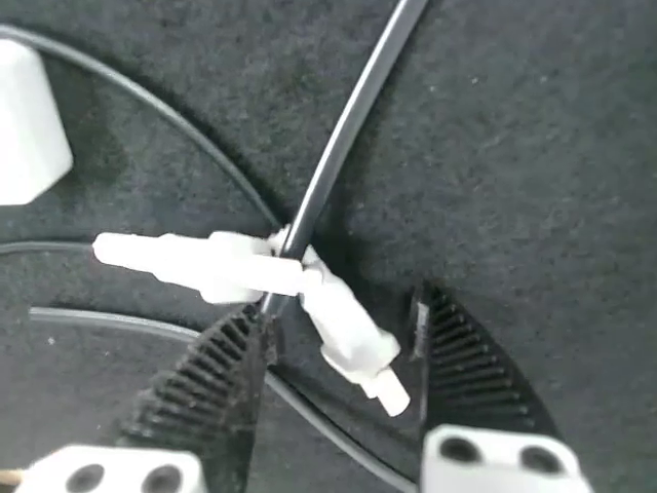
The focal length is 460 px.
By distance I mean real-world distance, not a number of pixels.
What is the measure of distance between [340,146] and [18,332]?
0.398ft

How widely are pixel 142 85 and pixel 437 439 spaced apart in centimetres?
9.3

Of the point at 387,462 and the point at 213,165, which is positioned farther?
the point at 387,462

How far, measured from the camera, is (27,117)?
9.5 centimetres

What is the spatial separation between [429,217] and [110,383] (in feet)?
0.384

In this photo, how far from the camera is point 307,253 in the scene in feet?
0.352

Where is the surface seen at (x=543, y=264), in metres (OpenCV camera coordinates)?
(0.047, 0.004, 0.106)

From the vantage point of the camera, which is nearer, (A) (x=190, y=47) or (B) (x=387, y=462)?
(A) (x=190, y=47)

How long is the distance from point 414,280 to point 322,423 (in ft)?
0.176

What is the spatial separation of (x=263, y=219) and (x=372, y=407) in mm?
67

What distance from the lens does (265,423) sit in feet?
0.491

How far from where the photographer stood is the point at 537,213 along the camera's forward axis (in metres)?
0.100

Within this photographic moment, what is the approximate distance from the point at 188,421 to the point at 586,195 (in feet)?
0.298

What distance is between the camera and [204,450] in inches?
3.11

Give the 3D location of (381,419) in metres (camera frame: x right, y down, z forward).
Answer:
(0.013, 0.052, 0.141)

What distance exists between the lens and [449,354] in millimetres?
97

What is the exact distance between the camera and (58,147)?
0.342 feet

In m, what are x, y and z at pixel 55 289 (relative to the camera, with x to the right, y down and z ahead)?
(-0.081, 0.012, 0.133)

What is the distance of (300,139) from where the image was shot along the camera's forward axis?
10.1cm

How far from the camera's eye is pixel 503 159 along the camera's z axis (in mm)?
95

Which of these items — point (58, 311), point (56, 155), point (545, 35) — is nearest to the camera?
point (545, 35)

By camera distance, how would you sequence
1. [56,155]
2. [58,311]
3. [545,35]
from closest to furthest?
[545,35] < [56,155] < [58,311]

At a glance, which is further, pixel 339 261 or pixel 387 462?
pixel 387 462
